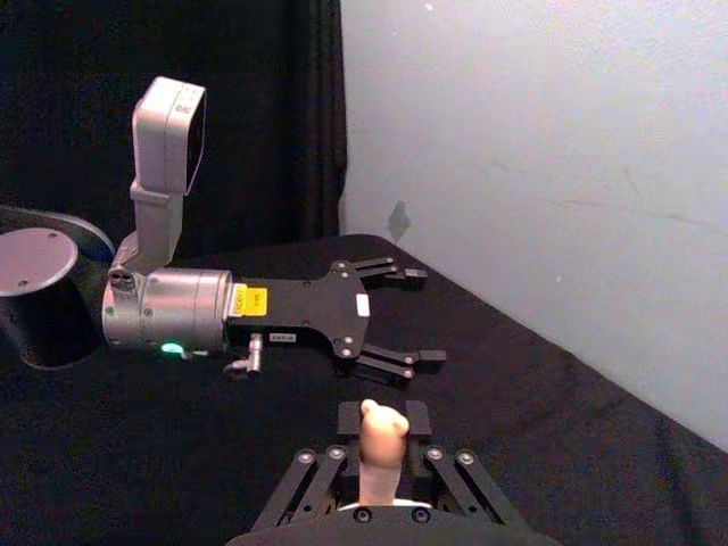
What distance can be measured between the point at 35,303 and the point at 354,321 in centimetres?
19.2

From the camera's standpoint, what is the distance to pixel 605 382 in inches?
17.85

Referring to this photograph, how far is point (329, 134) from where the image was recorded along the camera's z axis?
2.893ft

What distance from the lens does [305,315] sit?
1.004 feet

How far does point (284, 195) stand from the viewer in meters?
0.940

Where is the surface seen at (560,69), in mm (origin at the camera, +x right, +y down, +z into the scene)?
(204, -209, 457)

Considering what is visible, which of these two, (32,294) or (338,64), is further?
(338,64)

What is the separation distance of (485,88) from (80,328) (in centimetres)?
50.0

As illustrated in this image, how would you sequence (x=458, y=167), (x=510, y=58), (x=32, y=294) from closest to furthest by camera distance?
(x=32, y=294)
(x=510, y=58)
(x=458, y=167)

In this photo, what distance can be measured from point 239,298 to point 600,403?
1.144 ft

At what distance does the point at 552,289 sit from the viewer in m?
0.519

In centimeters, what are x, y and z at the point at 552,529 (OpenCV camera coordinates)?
(13.1, 17.6, 30.5)

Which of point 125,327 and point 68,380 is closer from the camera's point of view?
point 125,327

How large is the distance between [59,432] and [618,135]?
0.557 m

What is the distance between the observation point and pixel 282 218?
3.144 feet

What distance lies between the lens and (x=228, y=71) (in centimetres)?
80.1

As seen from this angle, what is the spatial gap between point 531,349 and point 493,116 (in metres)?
0.284

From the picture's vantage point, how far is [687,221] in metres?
0.378

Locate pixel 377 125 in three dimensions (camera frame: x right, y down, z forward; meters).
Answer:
(0.027, -0.260, 0.787)

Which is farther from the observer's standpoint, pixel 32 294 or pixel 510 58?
pixel 510 58

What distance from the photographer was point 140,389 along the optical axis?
1.385ft

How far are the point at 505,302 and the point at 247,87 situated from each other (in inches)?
23.76

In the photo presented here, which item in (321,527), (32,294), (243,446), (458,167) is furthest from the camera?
(458,167)
